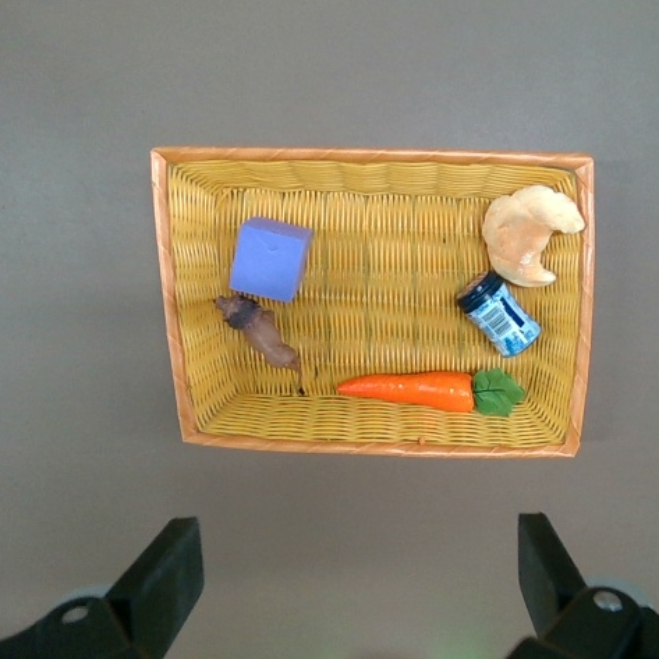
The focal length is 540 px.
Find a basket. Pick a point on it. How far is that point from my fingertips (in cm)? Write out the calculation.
Where the fingertips would meet: at (362, 523), depth ≈ 16.4 cm
Basket: at (396, 216), depth ≈ 53.7 cm
Ahead = object depth − fingertip depth = 53.7 − 16.4 = 37.3 cm
Right of the fingertips ≈ 1.0 cm
Down from the fingertips ≈ -16.9 cm
Total distance = √(ahead² + right² + down²) = √(37.3² + 1.0² + (-16.9)²) = 41.0 cm
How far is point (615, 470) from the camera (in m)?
0.588
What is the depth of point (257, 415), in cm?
55.5
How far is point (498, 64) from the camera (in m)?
0.510
